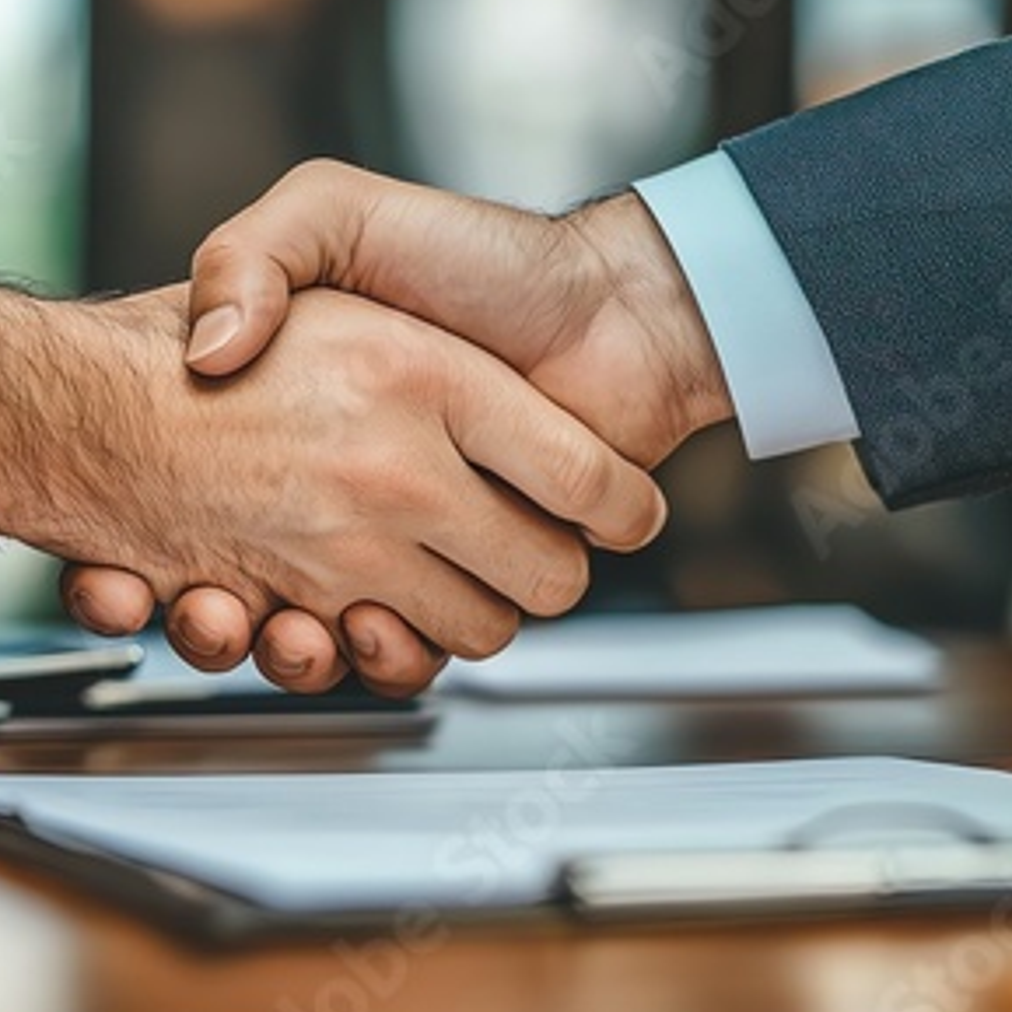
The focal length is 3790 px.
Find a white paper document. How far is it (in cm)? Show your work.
Position in the image: (705, 656)
Edges: (449, 667), (940, 653)
Span in the image = √((940 − 449)² + (667 − 653)²) = 491 px
Actual span ≈ 19.6 cm
Depth = focal length × actual span ÷ span in the image = 3790 × 19.6 ÷ 491 = 151.3 cm
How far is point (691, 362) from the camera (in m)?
1.352
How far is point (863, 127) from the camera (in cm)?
131.8
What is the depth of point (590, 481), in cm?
131.3
